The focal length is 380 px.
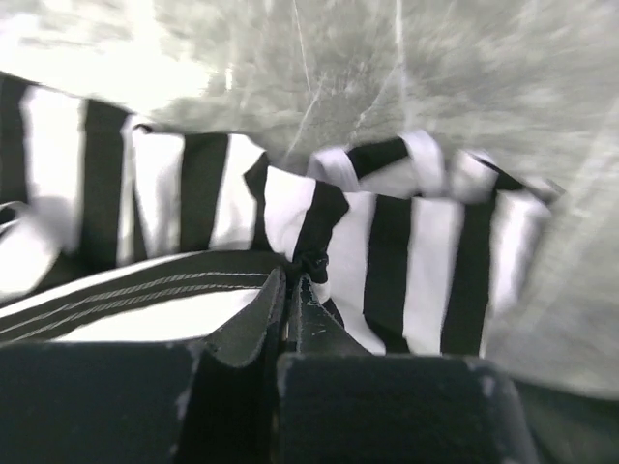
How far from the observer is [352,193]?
0.18 m

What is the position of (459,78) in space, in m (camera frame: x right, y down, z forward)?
(0.074, -0.076, 0.183)

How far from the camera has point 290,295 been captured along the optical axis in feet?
0.38

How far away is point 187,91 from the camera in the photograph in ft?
0.54

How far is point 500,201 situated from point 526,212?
0.01m

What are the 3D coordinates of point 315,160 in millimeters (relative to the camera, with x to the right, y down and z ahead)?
(4, -35, 183)

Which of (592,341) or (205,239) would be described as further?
(592,341)

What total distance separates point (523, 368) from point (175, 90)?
27.4 cm

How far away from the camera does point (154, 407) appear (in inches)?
1.21

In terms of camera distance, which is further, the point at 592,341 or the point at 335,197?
the point at 592,341

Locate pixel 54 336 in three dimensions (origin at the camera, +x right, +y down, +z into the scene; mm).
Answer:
(-114, 46, 168)

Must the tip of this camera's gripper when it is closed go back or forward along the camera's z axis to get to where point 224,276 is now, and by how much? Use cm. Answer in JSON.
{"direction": "forward", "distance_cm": 2.9}

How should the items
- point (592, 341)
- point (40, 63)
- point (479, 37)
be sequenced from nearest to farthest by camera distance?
1. point (40, 63)
2. point (479, 37)
3. point (592, 341)

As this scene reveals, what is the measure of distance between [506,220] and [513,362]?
134 mm

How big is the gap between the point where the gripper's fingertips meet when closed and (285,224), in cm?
3.5

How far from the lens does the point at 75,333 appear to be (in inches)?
6.71

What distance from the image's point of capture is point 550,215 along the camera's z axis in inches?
8.37

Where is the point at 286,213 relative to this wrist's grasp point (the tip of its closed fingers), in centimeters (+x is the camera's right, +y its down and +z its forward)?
(-0.4, -2.8, 2.7)

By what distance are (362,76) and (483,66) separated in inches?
2.41

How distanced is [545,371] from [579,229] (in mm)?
105

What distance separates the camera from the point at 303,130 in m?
0.18

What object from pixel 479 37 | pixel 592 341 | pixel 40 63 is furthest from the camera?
pixel 592 341

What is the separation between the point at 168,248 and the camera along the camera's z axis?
180 mm

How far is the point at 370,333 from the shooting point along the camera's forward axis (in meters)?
0.18

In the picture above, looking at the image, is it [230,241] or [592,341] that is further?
[592,341]

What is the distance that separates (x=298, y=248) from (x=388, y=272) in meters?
0.04

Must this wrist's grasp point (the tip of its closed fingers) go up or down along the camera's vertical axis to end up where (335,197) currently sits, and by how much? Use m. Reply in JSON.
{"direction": "up", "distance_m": 0.035}
